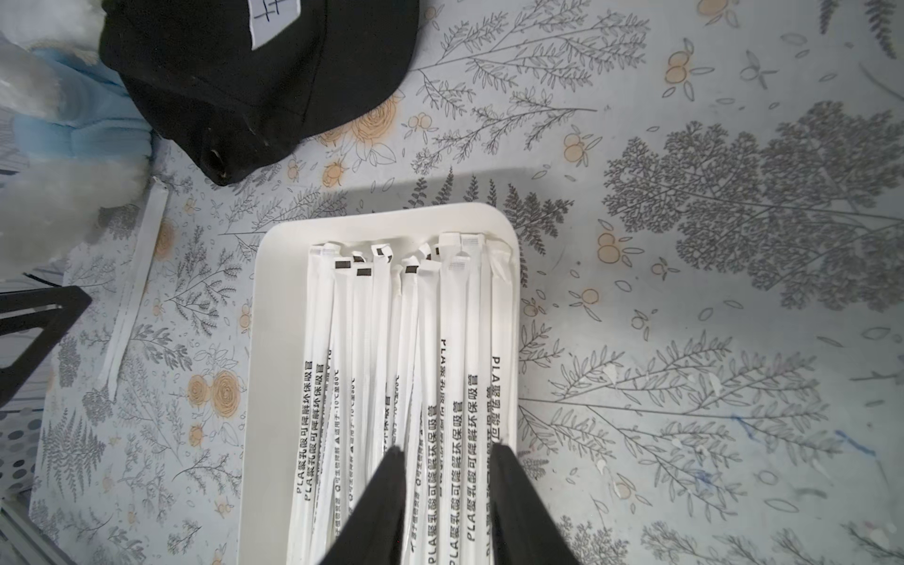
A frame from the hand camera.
How far is the white storage box located at (403, 228) in front of your fingers, counting only the direction they point? Answer: 5.2 inches.
how much do we shift the wrist sideways to center the fingers on the white storage box located at (403, 228) Answer: Left: 1.2 inches.
Which side would I find the black cap located at (237, 100) on relative to my fingers, left or right? Answer: Left.
